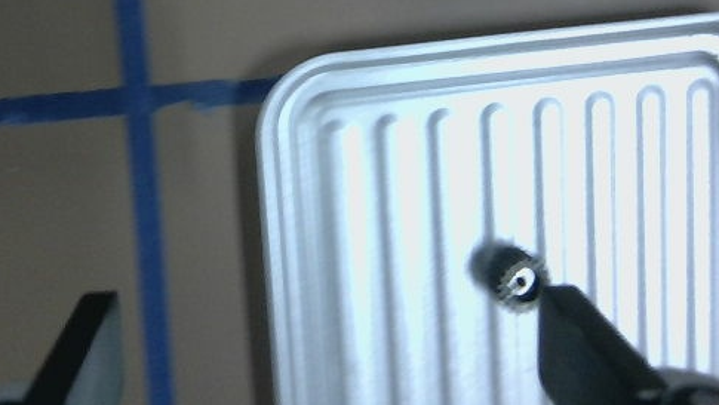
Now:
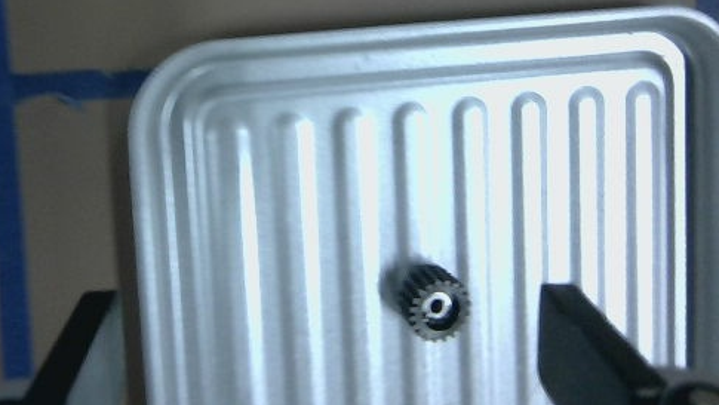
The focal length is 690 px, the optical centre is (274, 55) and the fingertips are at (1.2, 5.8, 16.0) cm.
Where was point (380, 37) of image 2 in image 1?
[468, 46]
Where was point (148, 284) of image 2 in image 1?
[272, 267]
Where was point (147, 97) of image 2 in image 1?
[271, 104]
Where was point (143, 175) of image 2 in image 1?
[267, 172]
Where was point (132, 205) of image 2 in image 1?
[260, 199]
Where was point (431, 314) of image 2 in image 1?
[515, 290]
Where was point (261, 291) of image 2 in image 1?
[367, 271]
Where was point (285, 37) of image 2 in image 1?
[390, 49]
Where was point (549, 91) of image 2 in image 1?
[617, 89]
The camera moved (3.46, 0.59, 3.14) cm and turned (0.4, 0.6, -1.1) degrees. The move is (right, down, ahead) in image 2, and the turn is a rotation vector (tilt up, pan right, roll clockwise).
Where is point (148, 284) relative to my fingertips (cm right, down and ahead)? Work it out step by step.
Match in image 1: (272, 267)
Lens distortion: small
Without the rotation = (272, 267) rotated by (-0.4, -0.6, 1.1) degrees = (261, 272)
Parallax in x = 261 - 148 = 113 px
Pixels from centre = 261 - 274 = -13 px
Depth = (focal length * move right - pixels from centre * move ahead) / parallax = (690 * 3.46 - (-13) * 3.14) / 113 = (2387.4 - (-40.82)) / 113 = 2428.22 / 113 = 21.5 cm
Right of the camera = (x - centre x) * depth / focal length = (148 - 274) * 21.5 / 690 = -3.9 cm
Down from the camera = (y - centre y) * depth / focal length = (284 - 55) * 21.5 / 690 = 7.1 cm
From the fingertips = (right, down, depth) - fingertips = (-3.9, 7.1, 21.5) - (1.2, 5.8, 16.0) = (-5.1, 1.3, 5.5) cm
Between the fingers? no
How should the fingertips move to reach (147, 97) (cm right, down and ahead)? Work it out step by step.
Match in image 1: (271, 104)
Lens distortion: small
Without the rotation = (271, 104) rotated by (-0.4, -0.6, 1.1) degrees = (263, 109)
Parallax in x = 263 - 147 = 116 px
Pixels from centre = 263 - 274 = -11 px
Depth = (focal length * move right - pixels from centre * move ahead) / parallax = (690 * 3.46 - (-11) * 3.14) / 116 = (2387.4 - (-34.54)) / 116 = 2421.94 / 116 = 20.9 cm
Right of the camera = (x - centre x) * depth / focal length = (147 - 274) * 20.9 / 690 = -3.8 cm
Down from the camera = (y - centre y) * depth / focal length = (97 - 55) * 20.9 / 690 = 1.3 cm
From the fingertips = (right, down, depth) - fingertips = (-3.8, 1.3, 20.9) - (1.2, 5.8, 16.0) = (-5.0, -4.5, 4.9) cm
Between the fingers? no
